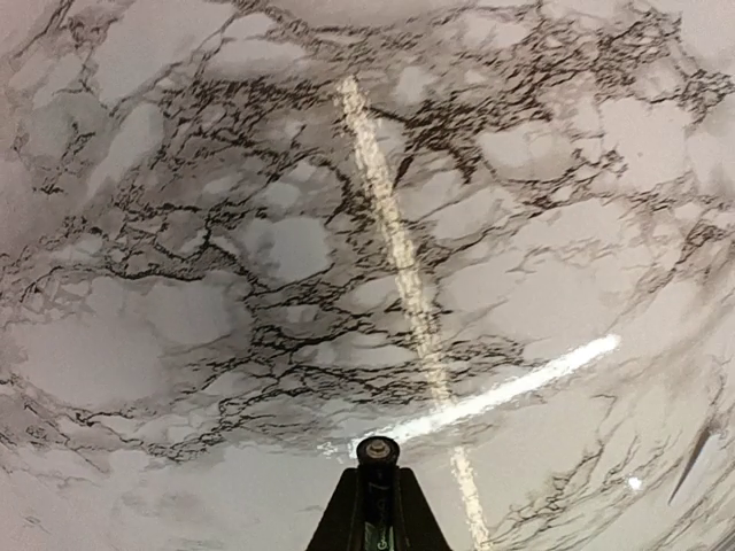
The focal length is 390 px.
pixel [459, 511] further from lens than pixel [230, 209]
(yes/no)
yes
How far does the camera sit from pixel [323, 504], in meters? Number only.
0.143
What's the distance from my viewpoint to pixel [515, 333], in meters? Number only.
0.139
